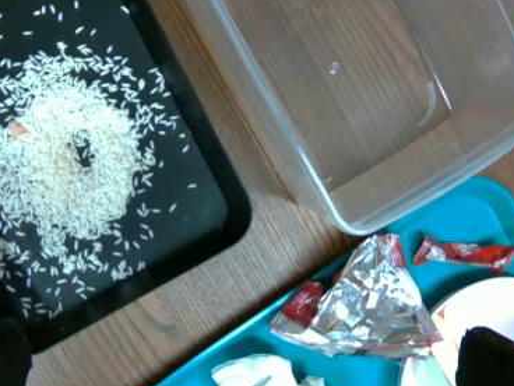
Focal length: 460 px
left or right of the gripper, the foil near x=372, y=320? right
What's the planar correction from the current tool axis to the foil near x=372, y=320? 9.4 cm right and 16.5 cm down
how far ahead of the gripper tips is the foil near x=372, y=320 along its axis 18.4 cm
